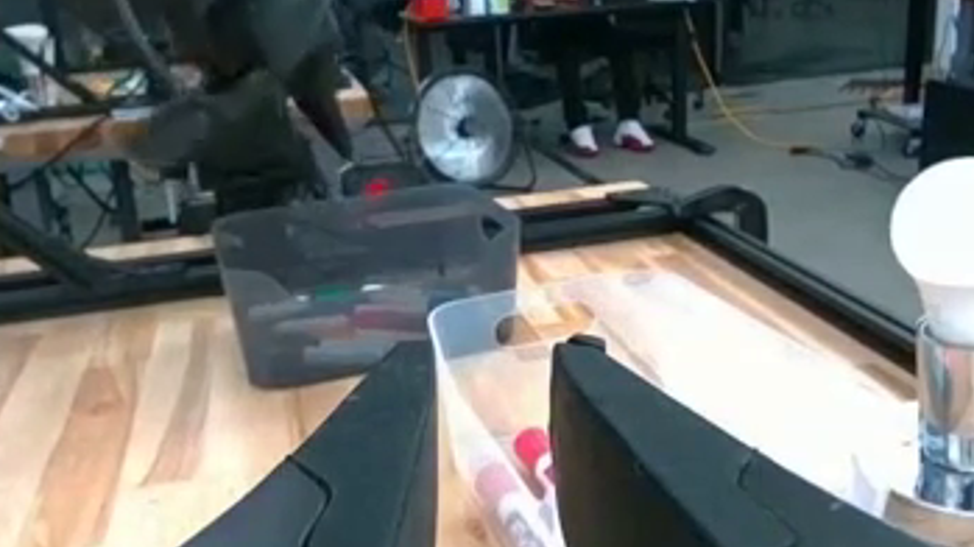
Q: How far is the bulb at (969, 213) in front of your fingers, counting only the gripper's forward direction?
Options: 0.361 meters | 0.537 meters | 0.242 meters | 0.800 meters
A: 0.242 meters
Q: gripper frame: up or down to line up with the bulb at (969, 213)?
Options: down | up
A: down
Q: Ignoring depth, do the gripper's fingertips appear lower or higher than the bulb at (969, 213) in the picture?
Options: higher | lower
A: lower
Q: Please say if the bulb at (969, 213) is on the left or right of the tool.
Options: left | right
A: right
